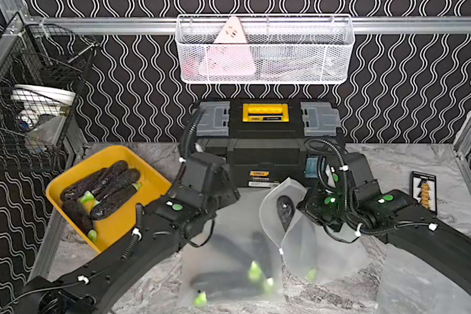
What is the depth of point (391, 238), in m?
0.604
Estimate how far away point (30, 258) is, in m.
1.009
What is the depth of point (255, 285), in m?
0.912
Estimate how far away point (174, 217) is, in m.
0.609
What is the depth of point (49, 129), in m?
0.830
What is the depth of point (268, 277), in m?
0.930
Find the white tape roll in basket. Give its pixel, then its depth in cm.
(34, 100), 80.5 cm
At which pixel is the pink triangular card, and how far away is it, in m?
(230, 55), 0.883 m
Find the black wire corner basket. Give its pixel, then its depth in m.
(23, 108), 0.885 m
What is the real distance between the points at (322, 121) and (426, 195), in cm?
35.4
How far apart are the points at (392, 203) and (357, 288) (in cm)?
36.9
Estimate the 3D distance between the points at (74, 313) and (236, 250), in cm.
55.5
